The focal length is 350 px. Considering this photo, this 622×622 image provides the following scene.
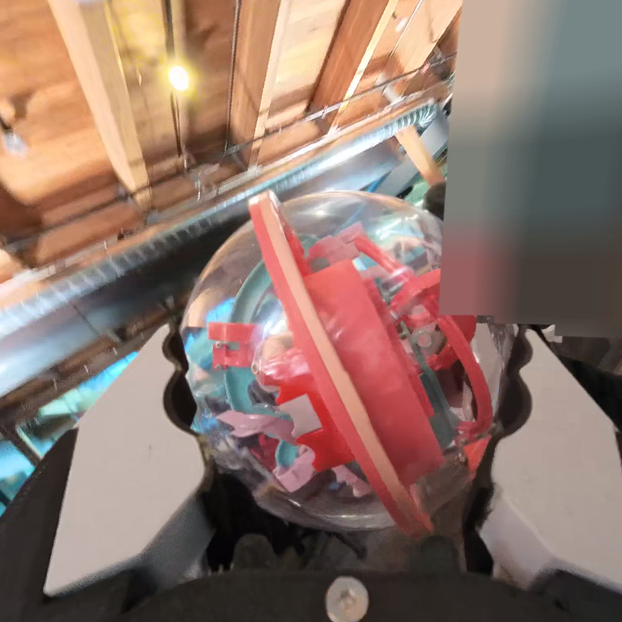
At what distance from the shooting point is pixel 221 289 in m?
0.137

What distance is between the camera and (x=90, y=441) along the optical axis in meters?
0.082

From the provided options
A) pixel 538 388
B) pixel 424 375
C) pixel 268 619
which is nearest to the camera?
pixel 268 619

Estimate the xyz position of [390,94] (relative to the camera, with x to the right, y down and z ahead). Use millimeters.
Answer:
(1163, -2960, 5275)

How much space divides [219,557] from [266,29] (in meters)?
3.401

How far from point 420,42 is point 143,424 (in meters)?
5.725

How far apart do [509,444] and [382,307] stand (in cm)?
5.2

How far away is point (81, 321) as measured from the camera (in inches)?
151.89

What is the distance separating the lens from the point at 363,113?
17.292 feet

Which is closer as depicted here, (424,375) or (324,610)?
(324,610)

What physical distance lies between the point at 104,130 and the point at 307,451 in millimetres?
3599

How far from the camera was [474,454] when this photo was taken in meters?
0.116

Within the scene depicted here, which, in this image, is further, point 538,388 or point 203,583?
point 538,388

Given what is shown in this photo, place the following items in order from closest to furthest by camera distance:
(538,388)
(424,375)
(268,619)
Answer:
(268,619), (538,388), (424,375)

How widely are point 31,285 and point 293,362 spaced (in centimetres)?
395.3

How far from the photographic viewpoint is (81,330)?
3.847 metres

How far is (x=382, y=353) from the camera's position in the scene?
0.333ft

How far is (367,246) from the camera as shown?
0.413 ft

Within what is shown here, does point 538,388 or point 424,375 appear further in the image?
point 424,375

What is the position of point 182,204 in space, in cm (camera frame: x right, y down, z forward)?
(-134.2, -109.7, 418.9)

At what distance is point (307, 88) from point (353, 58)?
2.285ft

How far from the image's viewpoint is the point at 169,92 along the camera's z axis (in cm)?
333.3

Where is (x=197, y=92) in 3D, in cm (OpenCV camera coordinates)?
(-95.2, -187.5, 352.6)
